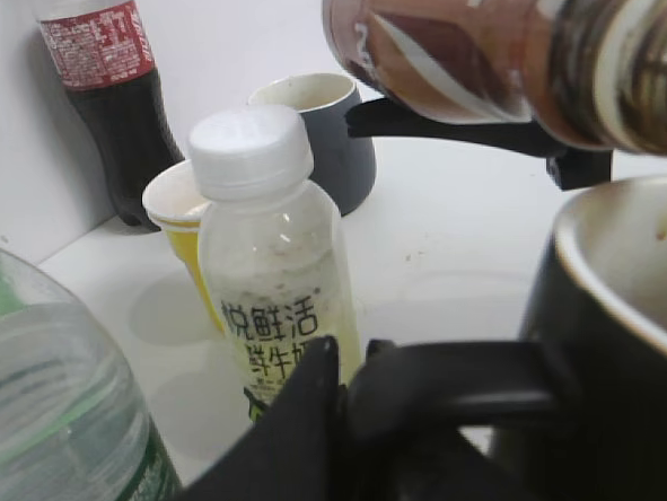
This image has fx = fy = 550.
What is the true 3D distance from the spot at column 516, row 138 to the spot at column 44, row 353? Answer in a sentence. The Euclidean distance from the spot at column 516, row 138 to the spot at column 44, row 353 measures 6.2in.
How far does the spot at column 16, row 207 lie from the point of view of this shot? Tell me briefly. The spot at column 16, row 207 sits 15.2in from the camera.
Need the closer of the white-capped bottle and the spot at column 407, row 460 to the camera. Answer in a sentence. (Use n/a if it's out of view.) Of the two, the white-capped bottle and the spot at column 407, row 460, the one nearest the camera is the spot at column 407, row 460.
